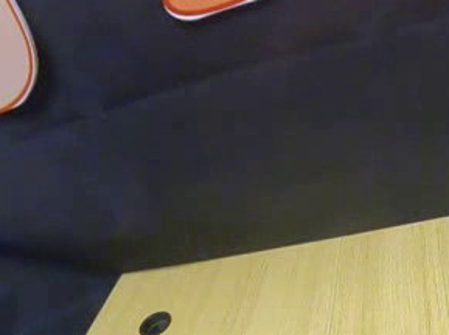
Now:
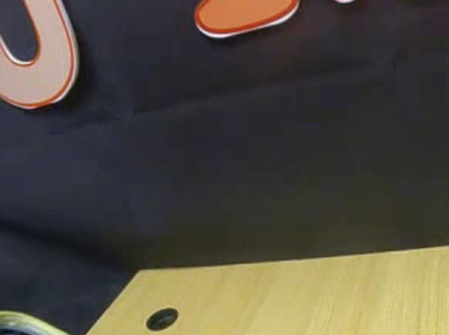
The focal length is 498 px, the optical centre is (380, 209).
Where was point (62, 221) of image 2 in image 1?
[37, 231]
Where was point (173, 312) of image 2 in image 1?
[165, 315]
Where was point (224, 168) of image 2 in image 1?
[205, 158]
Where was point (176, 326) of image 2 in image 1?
[171, 330]
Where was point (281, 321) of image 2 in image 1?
[285, 313]
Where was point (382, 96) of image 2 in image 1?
[371, 70]
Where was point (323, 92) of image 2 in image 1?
[307, 69]
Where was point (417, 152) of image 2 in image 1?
[409, 125]
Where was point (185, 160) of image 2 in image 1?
[162, 154]
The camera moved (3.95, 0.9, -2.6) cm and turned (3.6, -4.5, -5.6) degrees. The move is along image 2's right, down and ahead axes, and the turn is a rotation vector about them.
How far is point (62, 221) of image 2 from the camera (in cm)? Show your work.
Same point in image 1: (37, 231)
Lens distortion: too large to triangulate
Depth by eye ≈ 66.6 cm
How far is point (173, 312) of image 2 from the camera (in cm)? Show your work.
Same point in image 1: (165, 315)
Lens distortion: too large to triangulate
Depth by eye ≈ 65.8 cm
